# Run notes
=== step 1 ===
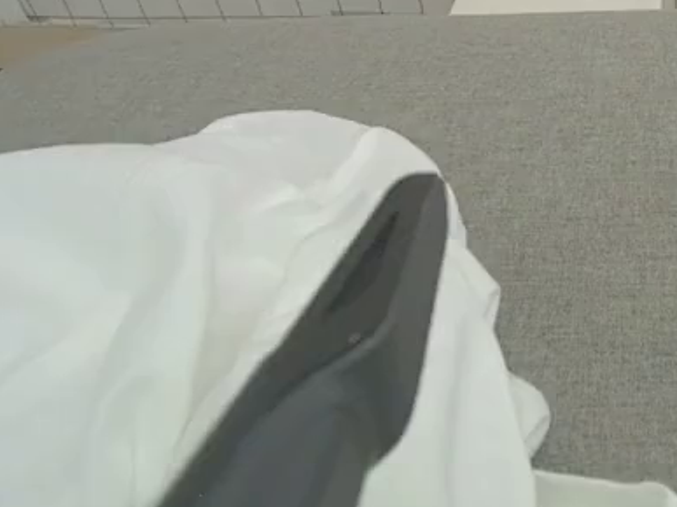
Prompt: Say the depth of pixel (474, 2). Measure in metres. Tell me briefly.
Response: About 0.884 meters.

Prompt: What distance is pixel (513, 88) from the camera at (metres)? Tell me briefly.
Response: Roughly 0.364 meters.

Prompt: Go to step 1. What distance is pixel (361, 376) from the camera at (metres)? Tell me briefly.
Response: 0.087 meters from the camera.

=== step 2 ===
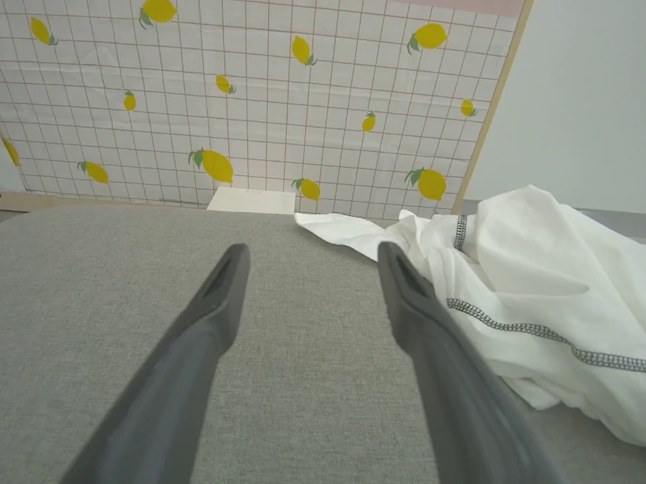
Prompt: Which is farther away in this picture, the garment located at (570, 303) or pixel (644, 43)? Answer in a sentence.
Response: Pixel (644, 43) is the more distant one.

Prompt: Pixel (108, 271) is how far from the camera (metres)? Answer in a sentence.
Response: That's 0.295 meters.

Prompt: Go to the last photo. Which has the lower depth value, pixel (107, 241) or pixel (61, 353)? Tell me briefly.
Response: Going with pixel (61, 353).

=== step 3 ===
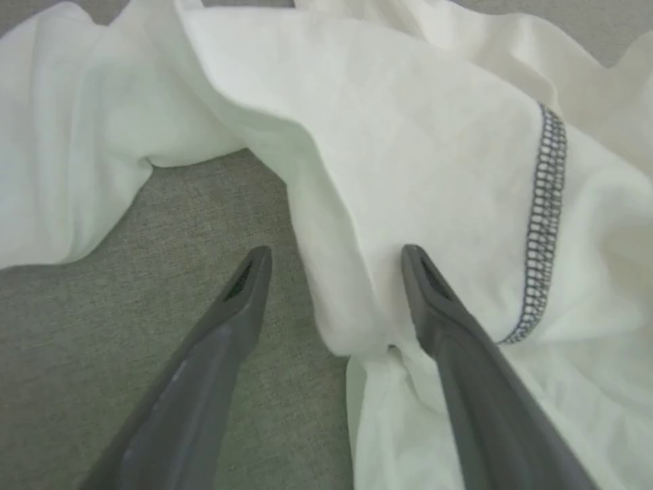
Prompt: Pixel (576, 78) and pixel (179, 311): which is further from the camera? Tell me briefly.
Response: Pixel (576, 78), by depth.

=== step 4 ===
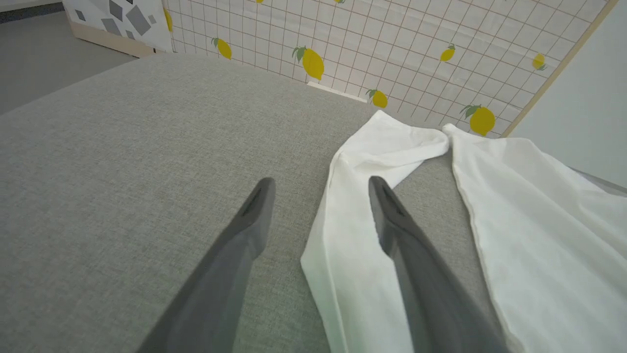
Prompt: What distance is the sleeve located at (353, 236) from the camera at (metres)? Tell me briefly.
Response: Close to 0.169 meters.

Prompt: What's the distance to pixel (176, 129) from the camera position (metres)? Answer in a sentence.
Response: It's roughly 0.222 meters from the lens.

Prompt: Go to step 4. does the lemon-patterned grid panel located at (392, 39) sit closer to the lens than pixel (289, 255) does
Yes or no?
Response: no

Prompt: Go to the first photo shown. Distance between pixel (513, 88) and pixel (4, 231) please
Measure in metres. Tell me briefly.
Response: Approximately 0.201 meters.

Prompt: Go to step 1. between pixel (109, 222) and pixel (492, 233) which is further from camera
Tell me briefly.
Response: Pixel (492, 233).

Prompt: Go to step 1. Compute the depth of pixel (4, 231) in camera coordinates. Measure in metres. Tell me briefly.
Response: About 0.258 meters.

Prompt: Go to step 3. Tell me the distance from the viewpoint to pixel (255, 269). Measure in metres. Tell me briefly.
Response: 0.098 meters or so.

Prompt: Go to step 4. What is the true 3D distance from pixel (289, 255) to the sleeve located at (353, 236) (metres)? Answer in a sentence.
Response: They're about 0.047 meters apart.

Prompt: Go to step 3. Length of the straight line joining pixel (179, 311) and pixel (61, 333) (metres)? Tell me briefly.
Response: Just about 0.038 meters.

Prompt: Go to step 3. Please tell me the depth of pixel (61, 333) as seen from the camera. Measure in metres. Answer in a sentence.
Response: That's 0.111 meters.

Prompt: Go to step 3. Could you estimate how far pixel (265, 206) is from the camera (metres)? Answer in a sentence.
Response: Pixel (265, 206) sits about 0.135 meters away.

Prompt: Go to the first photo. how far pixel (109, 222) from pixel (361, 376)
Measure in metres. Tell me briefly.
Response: Around 0.179 meters.

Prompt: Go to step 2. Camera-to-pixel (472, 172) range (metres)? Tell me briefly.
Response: About 0.914 meters.

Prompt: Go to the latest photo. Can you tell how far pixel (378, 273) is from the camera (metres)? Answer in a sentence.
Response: It's roughly 0.151 meters from the lens.

